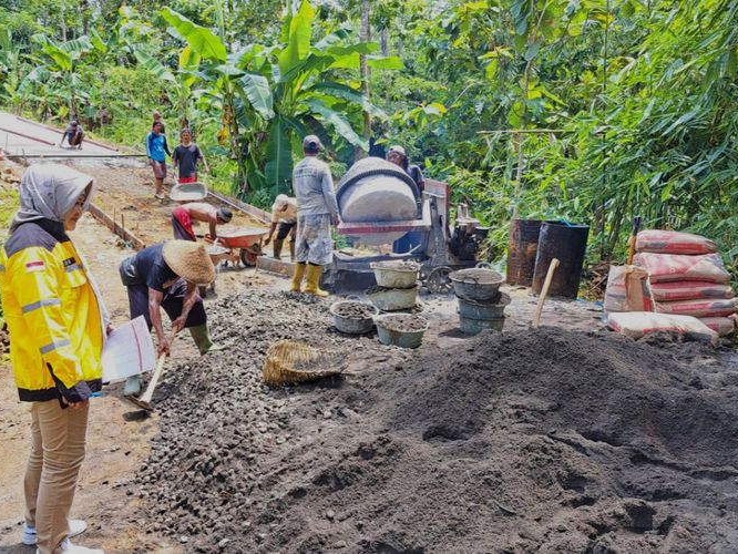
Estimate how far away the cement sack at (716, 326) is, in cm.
627.7
